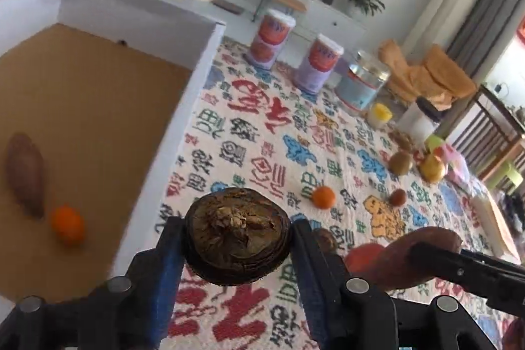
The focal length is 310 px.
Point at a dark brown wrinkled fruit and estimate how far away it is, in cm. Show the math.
Location: (237, 241)
Endpoints: (183, 238), (290, 235)
Size in pixels = sqrt((290 - 183)^2 + (238 - 235)^2) = 107 px
Real size ≈ 3.9 cm
Depth = focal length * real size / size in pixels = 310 * 3.9 / 107 = 11.3 cm
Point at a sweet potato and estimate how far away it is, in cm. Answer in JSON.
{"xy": [25, 175], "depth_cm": 21.9}
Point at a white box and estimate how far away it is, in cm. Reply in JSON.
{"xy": [189, 95], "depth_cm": 28.5}
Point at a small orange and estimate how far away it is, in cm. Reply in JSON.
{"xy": [67, 225], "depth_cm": 21.4}
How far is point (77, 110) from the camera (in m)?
0.337
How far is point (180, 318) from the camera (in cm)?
22.7
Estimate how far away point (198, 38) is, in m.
0.467
